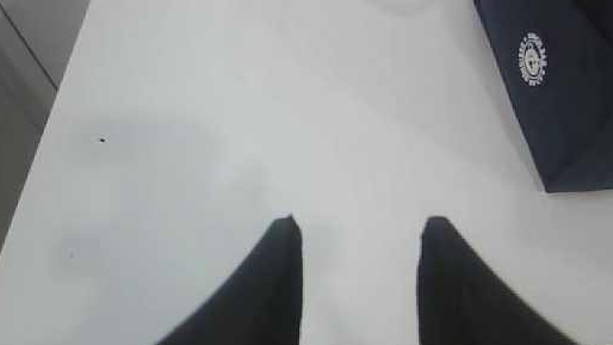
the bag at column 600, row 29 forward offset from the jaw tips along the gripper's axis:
8 in
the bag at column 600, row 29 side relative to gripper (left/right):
right
